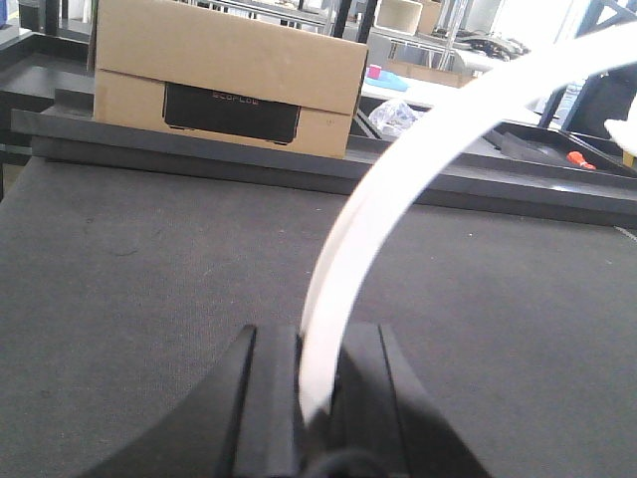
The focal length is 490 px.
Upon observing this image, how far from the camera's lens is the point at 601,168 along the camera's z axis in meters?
1.834

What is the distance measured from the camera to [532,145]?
1.979 metres

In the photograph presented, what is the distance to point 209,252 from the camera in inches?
27.96

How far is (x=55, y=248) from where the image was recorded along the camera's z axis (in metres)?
0.640

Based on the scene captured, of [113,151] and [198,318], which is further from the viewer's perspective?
[113,151]

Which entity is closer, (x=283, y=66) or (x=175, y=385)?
(x=175, y=385)

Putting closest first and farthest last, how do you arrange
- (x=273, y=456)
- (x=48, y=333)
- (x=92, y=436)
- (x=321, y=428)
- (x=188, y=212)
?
1. (x=273, y=456)
2. (x=321, y=428)
3. (x=92, y=436)
4. (x=48, y=333)
5. (x=188, y=212)

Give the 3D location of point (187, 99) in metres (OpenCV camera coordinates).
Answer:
(-0.204, -0.206, 0.851)

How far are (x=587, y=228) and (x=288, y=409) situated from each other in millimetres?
1230

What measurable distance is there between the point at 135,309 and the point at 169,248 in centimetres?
13.4

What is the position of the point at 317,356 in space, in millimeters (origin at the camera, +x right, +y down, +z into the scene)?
(2, 27, 96)

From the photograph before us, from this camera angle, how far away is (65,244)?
2.142 feet

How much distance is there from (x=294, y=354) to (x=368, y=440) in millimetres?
24

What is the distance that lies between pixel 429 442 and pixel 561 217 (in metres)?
1.201

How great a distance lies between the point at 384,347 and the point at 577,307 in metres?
0.845

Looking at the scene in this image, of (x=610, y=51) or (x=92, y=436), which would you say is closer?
(x=610, y=51)

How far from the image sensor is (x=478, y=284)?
0.809 m

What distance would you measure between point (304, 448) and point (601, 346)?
79.8cm

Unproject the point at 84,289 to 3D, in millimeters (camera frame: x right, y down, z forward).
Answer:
(-262, 83, 587)

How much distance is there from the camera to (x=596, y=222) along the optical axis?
1164mm

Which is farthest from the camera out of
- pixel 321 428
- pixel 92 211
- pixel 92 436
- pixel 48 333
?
pixel 92 211

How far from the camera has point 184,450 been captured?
7.0cm

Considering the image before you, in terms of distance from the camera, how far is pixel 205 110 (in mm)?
865
